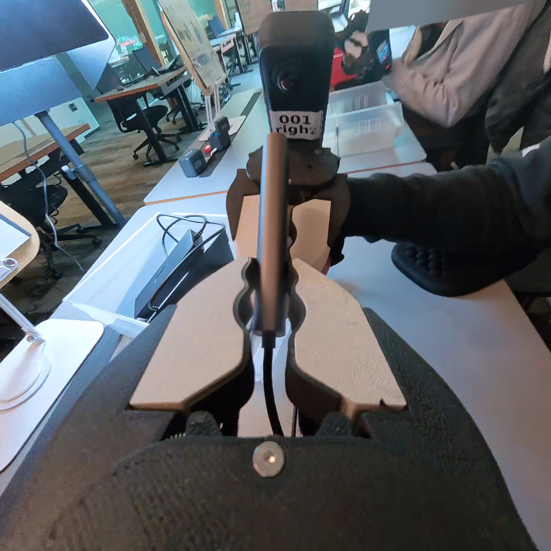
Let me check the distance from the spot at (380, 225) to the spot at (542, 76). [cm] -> 82.8 cm.
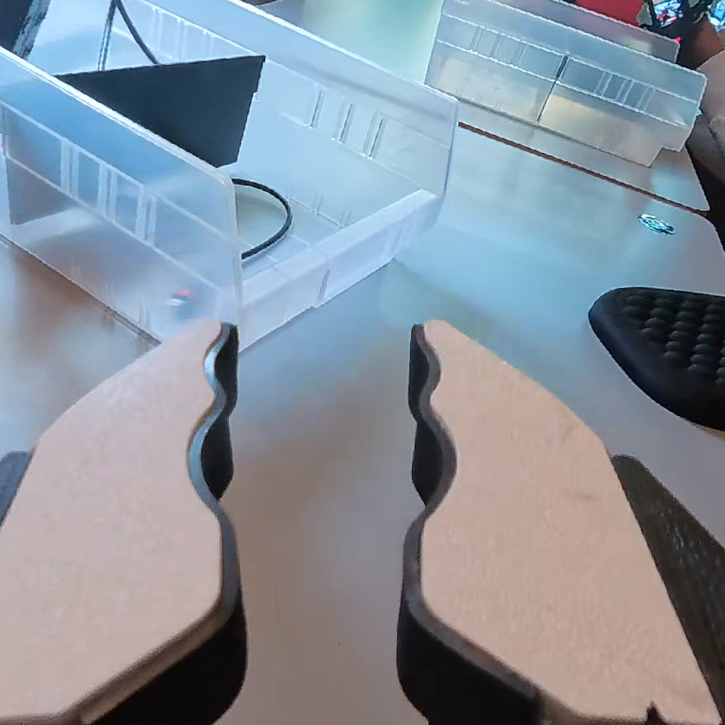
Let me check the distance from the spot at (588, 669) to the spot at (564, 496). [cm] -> 2.4 cm.
